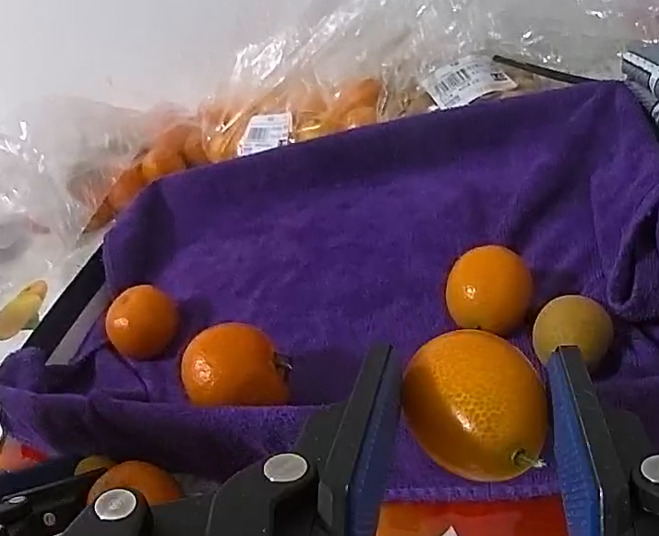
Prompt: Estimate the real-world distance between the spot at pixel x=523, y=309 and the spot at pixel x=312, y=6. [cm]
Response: 35.4

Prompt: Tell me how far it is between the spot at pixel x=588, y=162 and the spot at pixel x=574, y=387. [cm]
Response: 19.0

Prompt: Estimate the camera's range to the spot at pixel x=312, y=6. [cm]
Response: 44.4

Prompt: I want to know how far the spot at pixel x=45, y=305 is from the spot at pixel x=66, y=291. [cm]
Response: 10.9

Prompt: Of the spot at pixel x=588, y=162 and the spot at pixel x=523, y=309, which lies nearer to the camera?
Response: spot at pixel x=523, y=309

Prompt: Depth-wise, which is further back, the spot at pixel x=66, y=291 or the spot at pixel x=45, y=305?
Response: spot at pixel x=45, y=305

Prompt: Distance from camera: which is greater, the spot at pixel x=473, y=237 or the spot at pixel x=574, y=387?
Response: spot at pixel x=473, y=237

